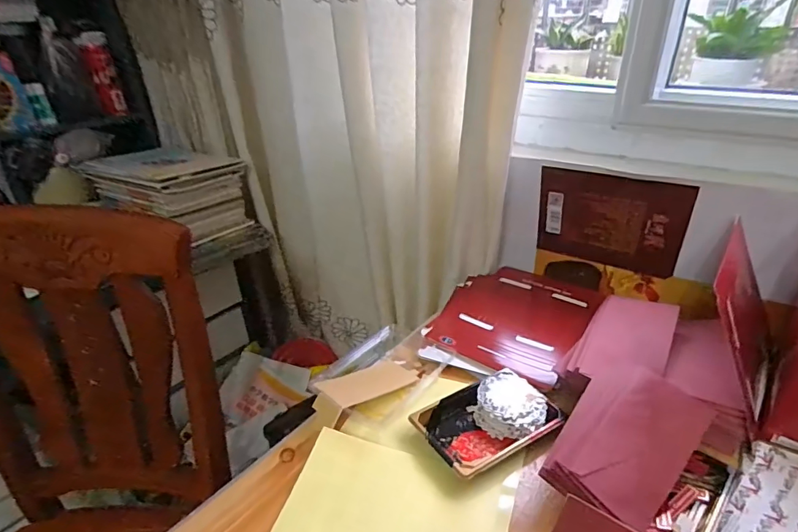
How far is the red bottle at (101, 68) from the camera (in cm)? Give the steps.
Opposite edges: (86, 30), (121, 116)
Actual size ≈ 21.5 cm
Apparent size = √((121 − 86)² + (116 − 30)²) = 93 px
Focal length ≈ 470 px
Depth = focal length × actual size / apparent size = 470 × 21.5 / 93 = 108.7 cm
